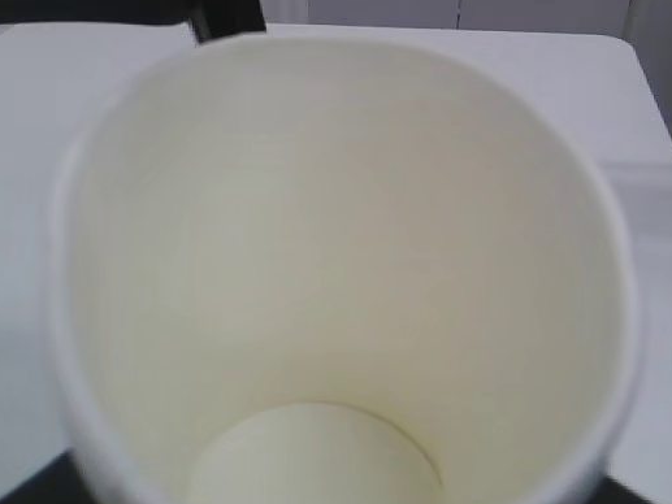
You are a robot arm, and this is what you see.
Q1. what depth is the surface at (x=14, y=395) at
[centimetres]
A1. 25.5 cm.

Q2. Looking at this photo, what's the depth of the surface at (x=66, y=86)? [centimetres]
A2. 48.7 cm.

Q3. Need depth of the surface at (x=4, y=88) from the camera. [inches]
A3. 19.1 in.

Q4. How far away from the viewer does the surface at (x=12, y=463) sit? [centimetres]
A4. 23.1 cm.

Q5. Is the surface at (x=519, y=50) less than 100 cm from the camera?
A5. Yes.

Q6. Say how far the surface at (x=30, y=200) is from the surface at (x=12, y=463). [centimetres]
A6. 18.1 cm.

